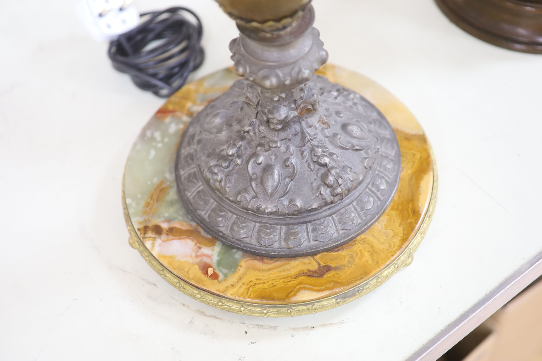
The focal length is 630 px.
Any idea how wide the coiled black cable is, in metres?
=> 0.071
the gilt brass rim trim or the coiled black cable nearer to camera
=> gilt brass rim trim
